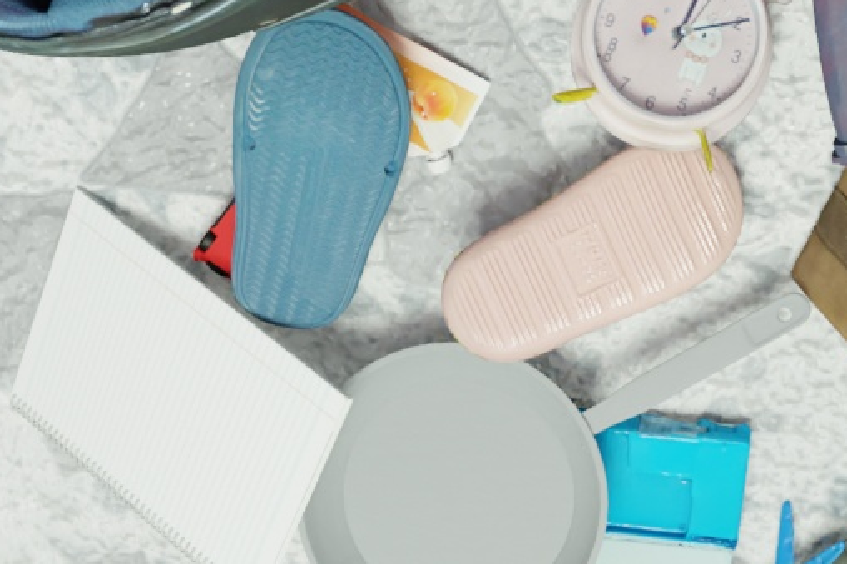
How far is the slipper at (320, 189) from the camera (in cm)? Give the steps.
Opposite edges: (326, 10), (322, 327)
True size across the line of sight ≈ 19.3 cm
Apparent size = sqrt((326 - 322)^2 + (327 - 10)^2) = 317 px
Focal length ≈ 1530 px
Depth = focal length * true size / apparent size = 1530 * 19.3 / 317 = 93.2 cm
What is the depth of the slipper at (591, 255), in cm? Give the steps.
Opposite edges: (446, 325), (739, 179)
True size across the line of sight ≈ 20.1 cm
Apparent size = sqrt((739 - 446)^2 + (325 - 179)^2) = 327 px
Depth = focal length * true size / apparent size = 1530 * 20.1 / 327 = 94.0 cm
